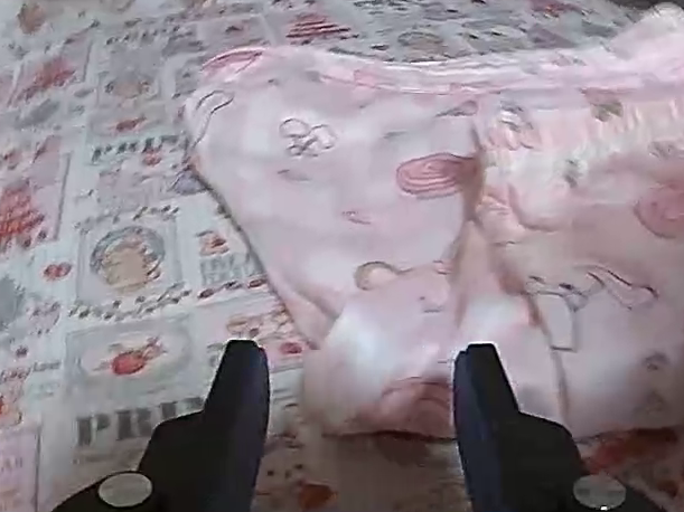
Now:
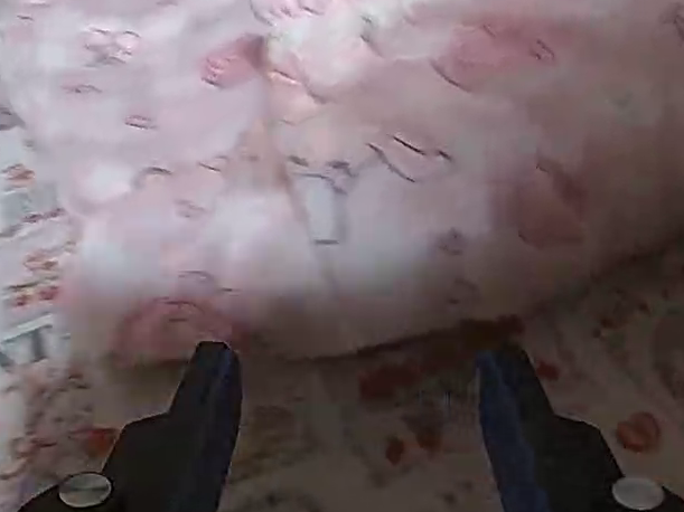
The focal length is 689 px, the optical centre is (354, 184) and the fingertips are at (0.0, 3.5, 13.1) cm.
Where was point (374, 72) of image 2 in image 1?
[578, 209]
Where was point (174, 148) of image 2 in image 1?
[387, 246]
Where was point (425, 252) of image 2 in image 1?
[636, 366]
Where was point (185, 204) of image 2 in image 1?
[425, 300]
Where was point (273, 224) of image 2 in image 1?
[514, 328]
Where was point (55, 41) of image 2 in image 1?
[259, 124]
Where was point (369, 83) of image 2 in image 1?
[579, 219]
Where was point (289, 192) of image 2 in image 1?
[527, 304]
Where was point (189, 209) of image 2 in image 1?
[429, 306]
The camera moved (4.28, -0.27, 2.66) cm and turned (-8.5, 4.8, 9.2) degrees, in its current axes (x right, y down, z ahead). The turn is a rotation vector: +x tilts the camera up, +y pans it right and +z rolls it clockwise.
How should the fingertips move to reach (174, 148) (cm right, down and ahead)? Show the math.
Same point in image 1: (387, 246)
Lens distortion: small
Without the rotation = (387, 246) rotated by (8.5, -4.8, -9.2) degrees = (331, 143)
Parallax in x = 331 - 174 = 157 px
Pixels from centre = 331 - 354 = -23 px
Depth = (focal length * move right - pixels from centre * move ahead) / parallax = (689 * 4.28 - (-23) * 2.66) / 157 = (2948.92 - (-61.18)) / 157 = 3010.1 / 157 = 19.2 cm
Right of the camera = (x - centre x) * depth / focal length = (174 - 354) * 19.2 / 689 = -5.0 cm
Down from the camera = (y - centre y) * depth / focal length = (148 - 184) * 19.2 / 689 = -1.0 cm
From the fingertips = (right, down, depth) - fingertips = (-5.0, -1.0, 19.2) - (0.0, 3.5, 13.1) = (-5.0, -4.5, 6.1) cm
Would closing now pinch that exact spot? no
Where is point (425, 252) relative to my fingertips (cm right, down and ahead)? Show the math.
Same point in image 1: (636, 366)
Lens distortion: too large to triangulate
Estimated depth: about 12.7 cm
Right of the camera = (x - centre x) * depth / focal length = (425 - 354) * 12.7 / 689 = 1.3 cm
Down from the camera = (y - centre y) * depth / focal length = (252 - 184) * 12.7 / 689 = 1.3 cm
From the fingertips = (right, down, depth) - fingertips = (1.3, 1.3, 12.7) - (0.0, 3.5, 13.1) = (1.3, -2.2, -0.4) cm
Would closing now pinch that exact spot? no
